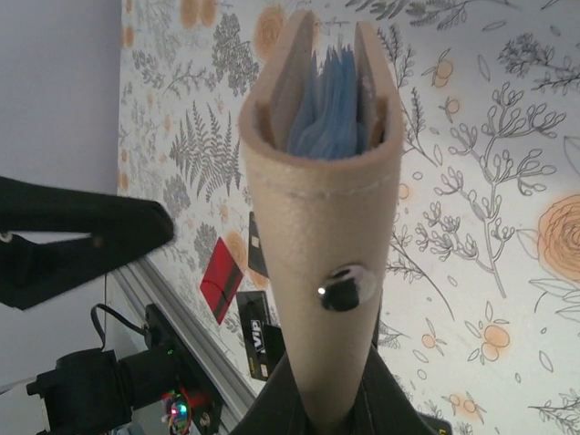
[INFO] depth to point (476,171): 0.190 metres
[INFO] point (85,162) range from camera: 0.637 metres
[INFO] point (217,38) to point (486,245) depth separation: 0.180 metres
[INFO] closer: point (244,65) or point (563,378): point (563,378)
[INFO] point (405,310) distance from viewpoint: 0.234 metres
[INFO] distance from point (563,378) to point (244,65): 0.314 metres
